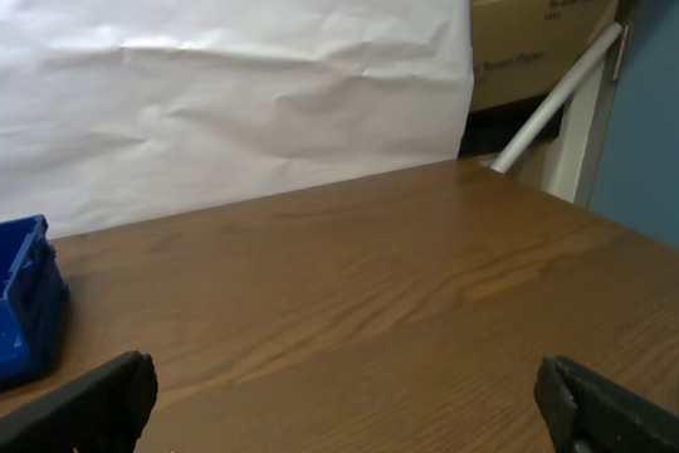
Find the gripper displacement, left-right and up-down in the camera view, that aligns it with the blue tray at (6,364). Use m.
Left 0.256 m, down 0.156 m
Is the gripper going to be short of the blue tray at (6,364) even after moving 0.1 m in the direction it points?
Yes
